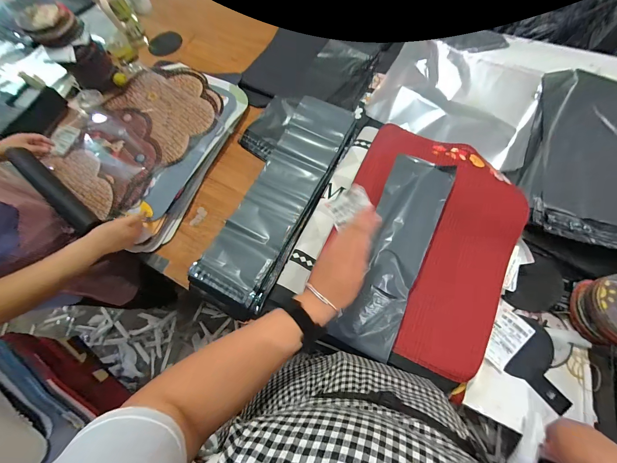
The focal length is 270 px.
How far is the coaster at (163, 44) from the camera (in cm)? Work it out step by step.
Edge pixels: (148, 49), (182, 37)
Physical size ≈ 13.8 cm
Apparent size = √((182 − 148)² + (49 − 37)²) = 36 px
Depth = focal length × physical size / apparent size = 270 × 13.8 / 36 = 103.5 cm
